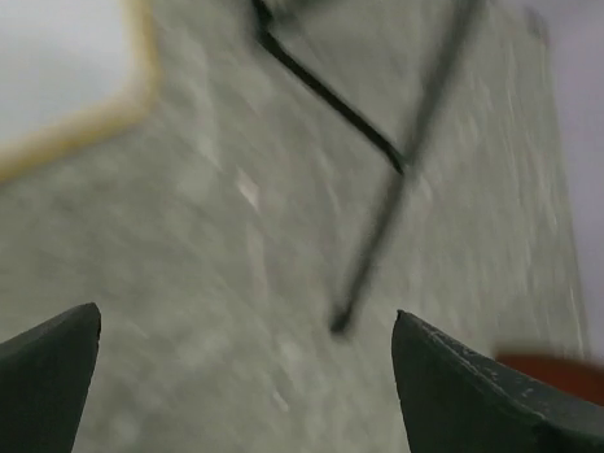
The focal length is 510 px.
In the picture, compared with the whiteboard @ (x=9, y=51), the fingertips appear lower.
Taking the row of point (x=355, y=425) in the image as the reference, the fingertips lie above it.
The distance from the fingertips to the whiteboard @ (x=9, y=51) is 25.2 centimetres.
